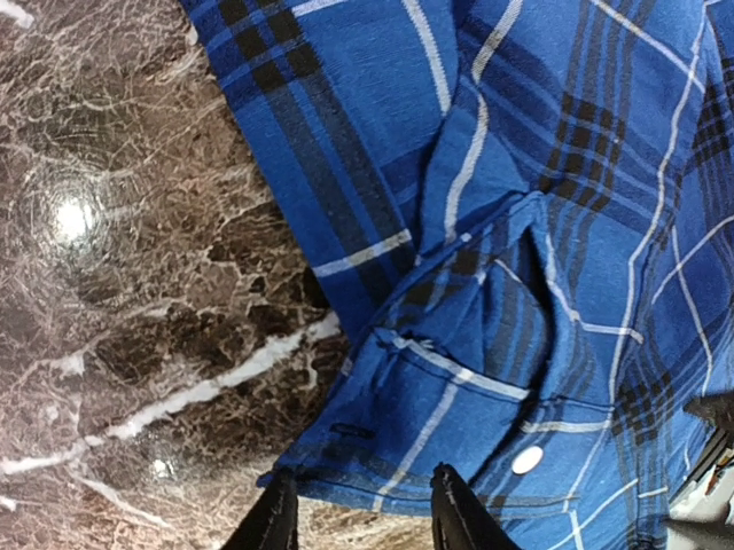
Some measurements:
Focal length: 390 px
(1) Which one is farther, camera-wise: the point at column 610, row 31 or the point at column 371, row 73? Use a full sentence.
Solution: Between the point at column 371, row 73 and the point at column 610, row 31, the one that lies farther from the camera is the point at column 610, row 31.
(2) Compare the point at column 195, row 97 with the small white button at pixel column 528, row 460: which one is closer to the camera? Use a full sentence.
Solution: For the point at column 195, row 97 versus the small white button at pixel column 528, row 460, closer to the camera is the point at column 195, row 97.
(3) Could you estimate how far the point at column 474, row 266 is from the camera in mm? Use a full sentence.
Solution: The photo places the point at column 474, row 266 at a depth of 97 millimeters.
(4) whether the point at column 375, row 525 is farther from the viewer than the point at column 679, row 325
Solution: nope
